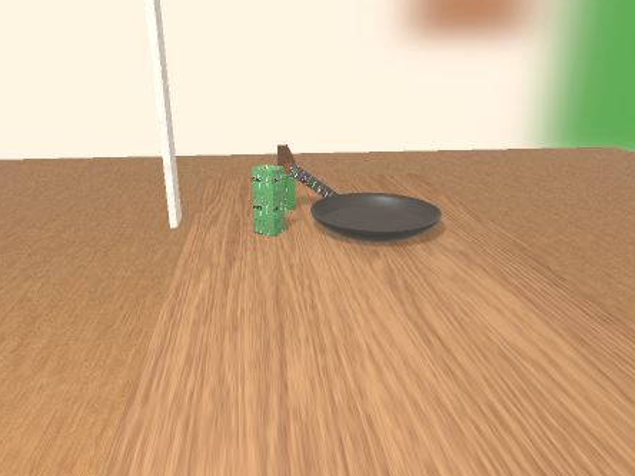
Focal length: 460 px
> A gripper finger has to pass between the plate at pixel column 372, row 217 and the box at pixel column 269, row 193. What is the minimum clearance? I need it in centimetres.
5.1
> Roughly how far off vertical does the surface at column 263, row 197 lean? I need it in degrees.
0
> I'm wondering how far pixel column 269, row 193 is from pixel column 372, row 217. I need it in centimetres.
23.2
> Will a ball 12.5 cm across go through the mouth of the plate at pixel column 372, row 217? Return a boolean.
True
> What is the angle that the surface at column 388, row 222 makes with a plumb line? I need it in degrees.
90
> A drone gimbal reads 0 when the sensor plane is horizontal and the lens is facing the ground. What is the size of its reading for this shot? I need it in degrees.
69
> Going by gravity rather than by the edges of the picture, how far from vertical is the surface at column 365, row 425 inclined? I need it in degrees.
90
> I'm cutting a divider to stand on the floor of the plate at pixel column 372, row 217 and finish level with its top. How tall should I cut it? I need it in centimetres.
2.6
